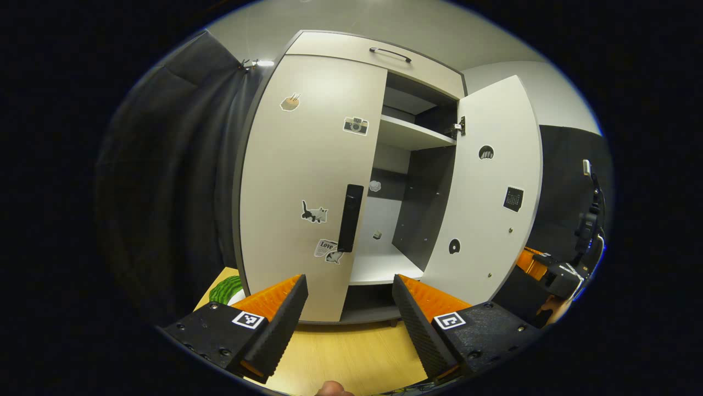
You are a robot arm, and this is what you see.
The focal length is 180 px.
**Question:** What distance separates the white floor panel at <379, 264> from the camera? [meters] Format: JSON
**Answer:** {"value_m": 0.536}

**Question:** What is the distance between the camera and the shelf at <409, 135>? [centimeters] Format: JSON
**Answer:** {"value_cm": 43.5}

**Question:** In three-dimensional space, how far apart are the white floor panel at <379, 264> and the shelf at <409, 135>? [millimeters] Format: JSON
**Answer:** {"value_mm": 458}

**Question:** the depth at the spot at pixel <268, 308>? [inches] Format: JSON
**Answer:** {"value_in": 3.3}

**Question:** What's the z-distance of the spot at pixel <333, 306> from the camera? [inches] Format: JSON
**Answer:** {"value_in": 15.8}

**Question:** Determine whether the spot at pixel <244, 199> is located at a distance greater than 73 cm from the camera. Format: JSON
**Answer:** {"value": false}

